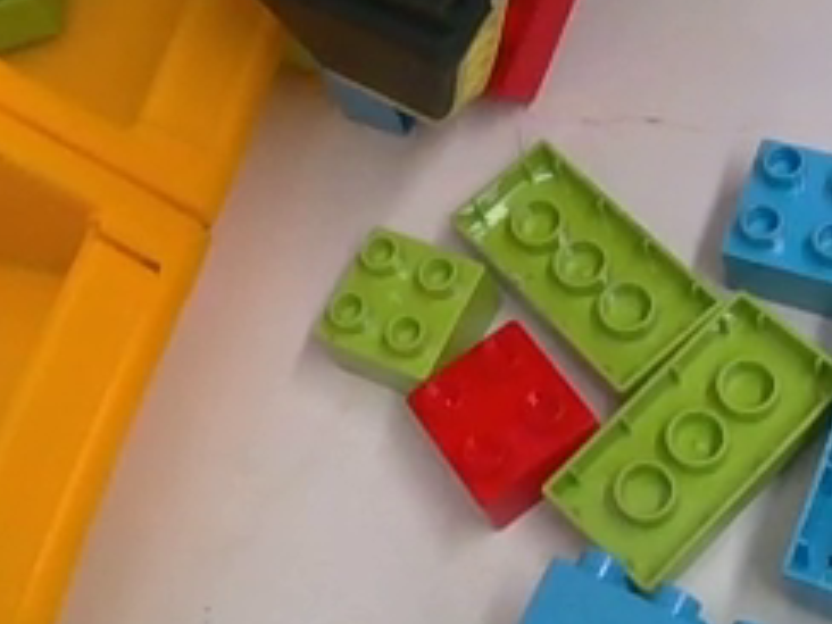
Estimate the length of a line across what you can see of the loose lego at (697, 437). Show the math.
Physical span: about 3.2 cm
Edges: (645, 386), (753, 491)
Span in pixels = sqrt((753 - 645)^2 + (491 - 386)^2) = 151 px
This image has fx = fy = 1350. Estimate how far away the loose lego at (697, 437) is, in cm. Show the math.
Depth = focal length * physical span / span in pixels = 1350 * 3.2 / 151 = 28.6 cm
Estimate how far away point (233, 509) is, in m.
0.320
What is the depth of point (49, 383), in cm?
30.3
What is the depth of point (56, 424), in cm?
30.0
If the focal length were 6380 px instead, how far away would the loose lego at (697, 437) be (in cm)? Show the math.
Depth = focal length * physical span / span in pixels = 6380 * 3.2 / 151 = 135.2 cm
